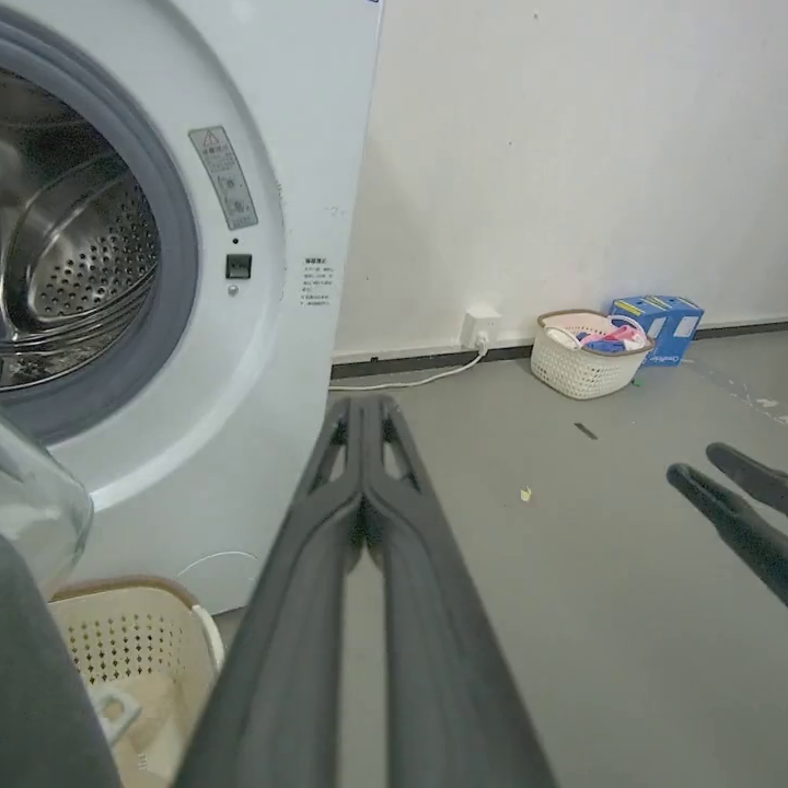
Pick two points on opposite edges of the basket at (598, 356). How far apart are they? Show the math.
Physical size ≈ 28.5 cm
Edge pixels: (533, 346), (640, 364)
Size in pixels = √((640 - 533)² + (364 - 346)²) = 109 px
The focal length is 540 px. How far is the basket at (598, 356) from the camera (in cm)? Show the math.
Distance from the camera = focal length · physical size / size in pixels = 540 · 28.5 / 109 = 141.2 cm
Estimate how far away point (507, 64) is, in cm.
103.8
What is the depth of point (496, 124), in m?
1.096
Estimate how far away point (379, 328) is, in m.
1.241
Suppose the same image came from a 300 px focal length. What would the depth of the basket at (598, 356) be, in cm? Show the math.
Distance from the camera = focal length · physical size / size in pixels = 300 · 28.5 / 109 = 78.4 cm
